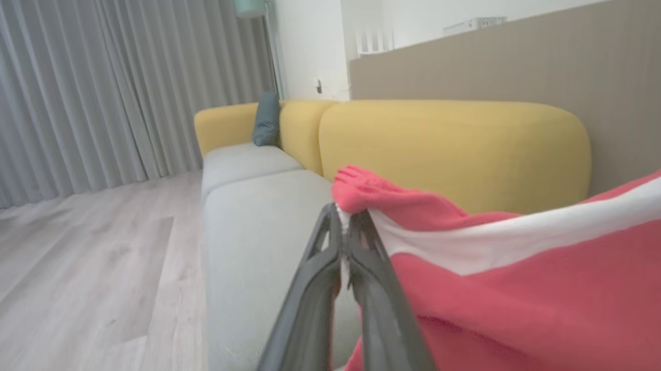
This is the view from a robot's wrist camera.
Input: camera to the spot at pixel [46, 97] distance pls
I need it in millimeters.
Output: About 2846 mm.
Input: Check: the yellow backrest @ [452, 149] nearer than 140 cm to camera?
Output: yes
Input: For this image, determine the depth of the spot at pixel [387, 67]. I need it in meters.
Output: I'd estimate 1.436 m.
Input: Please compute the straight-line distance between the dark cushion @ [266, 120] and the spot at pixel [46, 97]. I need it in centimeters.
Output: roughly 230.2 cm
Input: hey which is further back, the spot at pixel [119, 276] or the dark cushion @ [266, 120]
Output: The dark cushion @ [266, 120] sits farther back.
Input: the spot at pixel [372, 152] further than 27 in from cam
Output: yes
